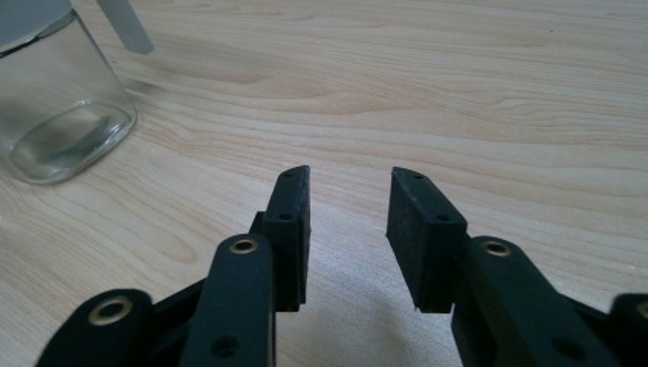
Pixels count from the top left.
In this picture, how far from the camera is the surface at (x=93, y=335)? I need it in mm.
51mm.
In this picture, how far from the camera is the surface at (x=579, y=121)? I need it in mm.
185mm.
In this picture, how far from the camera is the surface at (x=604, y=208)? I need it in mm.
148mm.
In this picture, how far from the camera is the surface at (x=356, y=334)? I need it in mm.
123mm.
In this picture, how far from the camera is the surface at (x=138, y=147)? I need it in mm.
202mm.
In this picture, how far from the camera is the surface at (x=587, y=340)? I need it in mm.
48mm.
